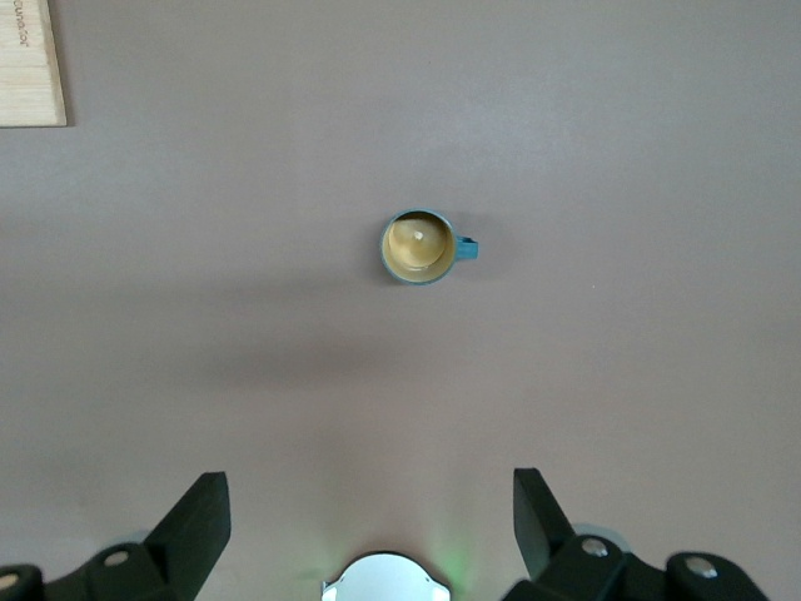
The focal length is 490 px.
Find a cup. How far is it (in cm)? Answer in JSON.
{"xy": [418, 247], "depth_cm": 59.5}
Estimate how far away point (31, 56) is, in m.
0.562
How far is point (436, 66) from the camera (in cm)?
56.1
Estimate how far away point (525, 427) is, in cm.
65.9
